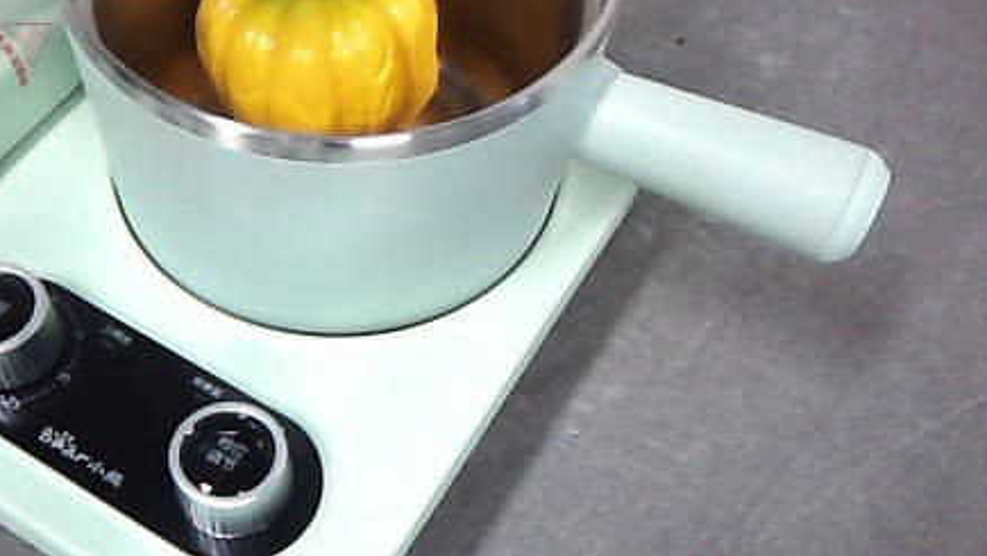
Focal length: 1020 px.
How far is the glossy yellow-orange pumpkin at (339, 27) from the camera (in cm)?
32.7
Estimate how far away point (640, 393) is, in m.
0.377
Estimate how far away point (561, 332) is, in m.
0.389
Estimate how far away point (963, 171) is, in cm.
42.8
